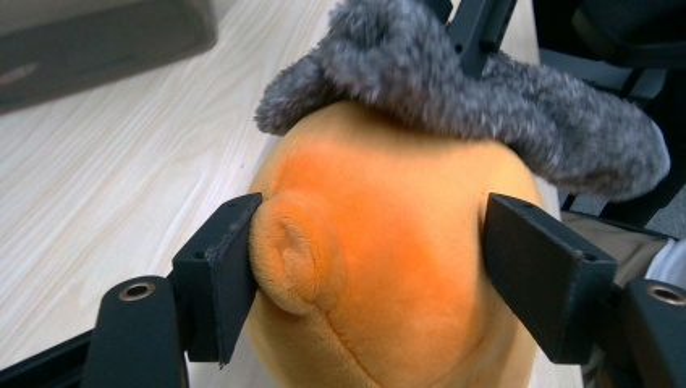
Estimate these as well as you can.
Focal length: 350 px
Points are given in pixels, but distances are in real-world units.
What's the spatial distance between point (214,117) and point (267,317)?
roughly 8.3 inches
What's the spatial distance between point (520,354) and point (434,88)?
roughly 3.2 inches
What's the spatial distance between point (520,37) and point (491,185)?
roughly 11.9 inches
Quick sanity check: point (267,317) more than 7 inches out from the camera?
no
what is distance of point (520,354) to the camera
roughly 3.9 inches
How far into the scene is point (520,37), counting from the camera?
roughly 13.0 inches
